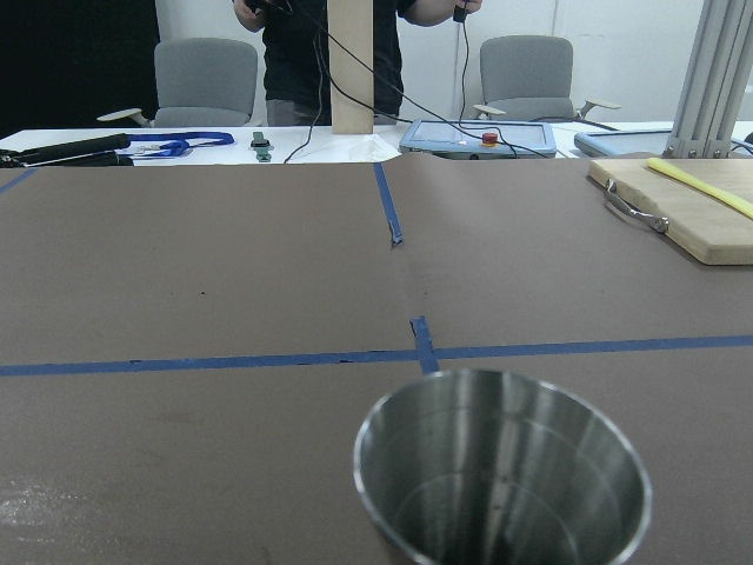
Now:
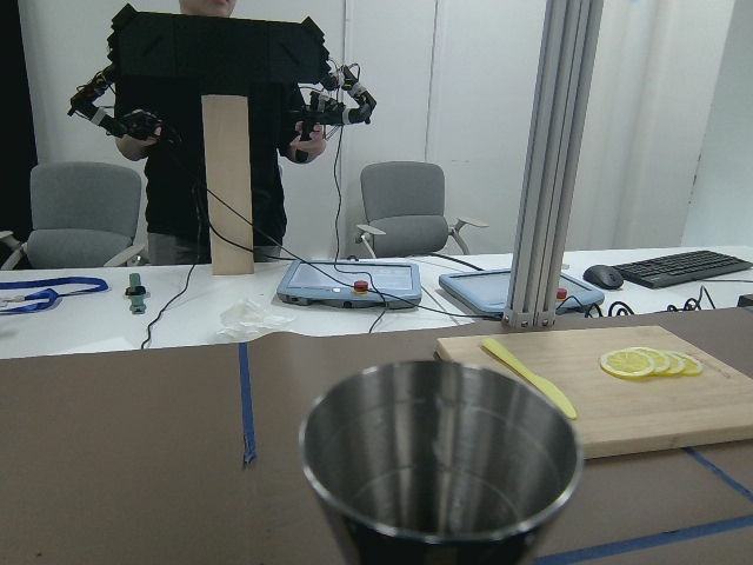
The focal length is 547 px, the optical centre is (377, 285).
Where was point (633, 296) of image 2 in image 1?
out of view
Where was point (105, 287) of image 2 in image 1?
[231, 141]
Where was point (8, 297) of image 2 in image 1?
[145, 146]
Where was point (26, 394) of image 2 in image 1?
[175, 189]
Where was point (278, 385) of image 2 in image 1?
[418, 192]
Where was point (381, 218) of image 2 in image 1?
[500, 99]
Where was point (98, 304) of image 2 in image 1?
[226, 153]
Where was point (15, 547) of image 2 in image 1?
[181, 288]
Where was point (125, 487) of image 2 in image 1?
[277, 254]
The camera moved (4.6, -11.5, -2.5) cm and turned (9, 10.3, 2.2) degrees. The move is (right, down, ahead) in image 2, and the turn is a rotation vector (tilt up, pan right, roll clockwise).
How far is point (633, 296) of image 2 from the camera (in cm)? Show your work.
In image 1: out of view, so can't triangulate
Depth ≈ 124.3 cm
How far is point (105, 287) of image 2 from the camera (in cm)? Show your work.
In image 1: (231, 141)
Lens distortion: small
Corrected for the turn = (231, 141) rotated by (-9, -10.3, -2.2) degrees = (121, 231)
Shift in y = 231 - 287 = -56 px
Pixels from centre = 231 - 285 = -54 px
Depth = (focal length * move down - pixels from centre * move ahead) / shift = (547 * (-11.5) - (-54) * (-2.5)) / (-56) = (-6290.5 - 135) / (-56) = -6425.5 / (-56) = 114.7 cm
